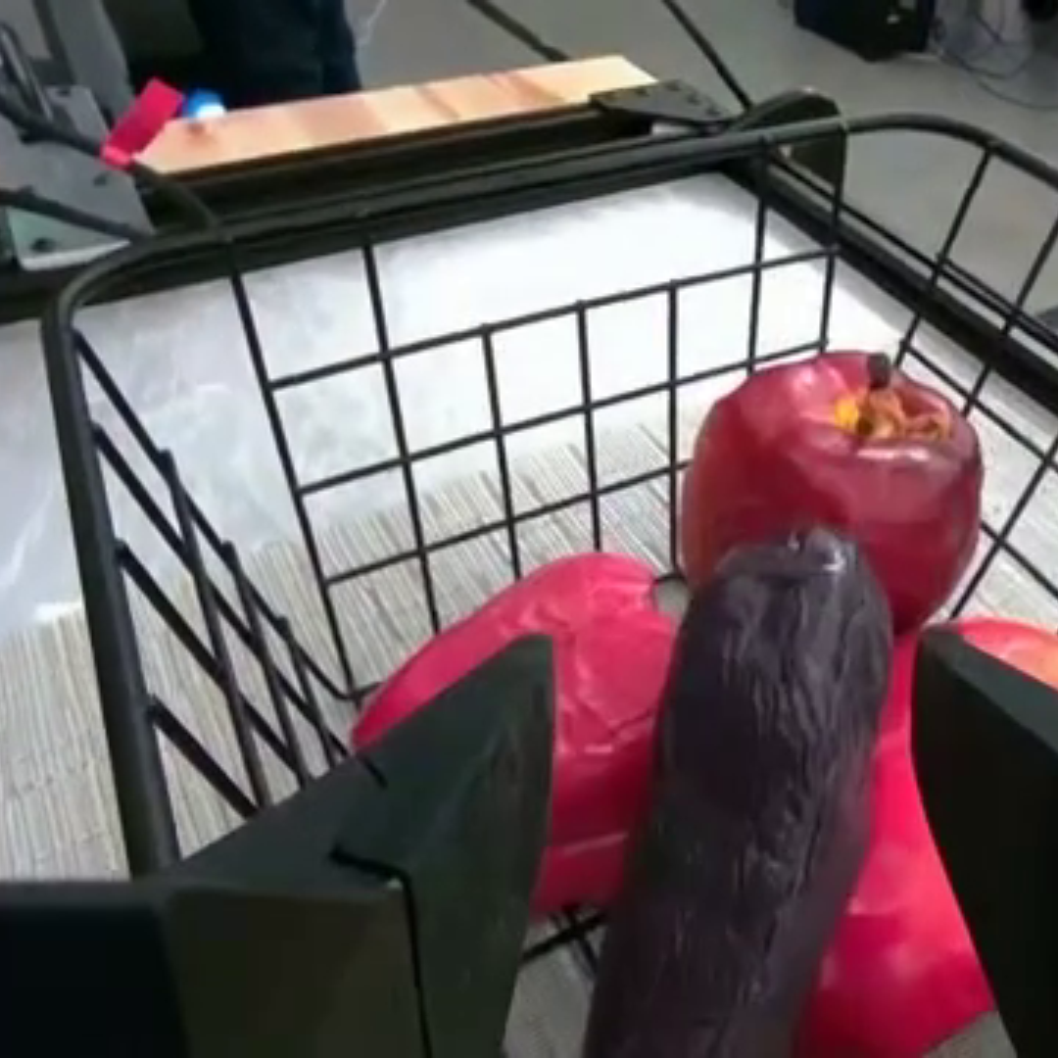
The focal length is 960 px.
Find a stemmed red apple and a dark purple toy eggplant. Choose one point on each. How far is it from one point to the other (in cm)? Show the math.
Stemmed red apple: pixel (833, 468), depth ≈ 21.1 cm
Dark purple toy eggplant: pixel (756, 733), depth ≈ 15.0 cm
Offset in the image plane ≈ 5.1 cm
Depth offset = 21.1 - 15.0 = 6.1 cm
Total distance = sqrt(offset in the image plane^2 + depth offset^2) = sqrt(5.1^2 + 6.1^2) = 8.0 cm
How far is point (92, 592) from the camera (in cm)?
12.1
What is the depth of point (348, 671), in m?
0.26
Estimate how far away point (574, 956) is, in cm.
21.3
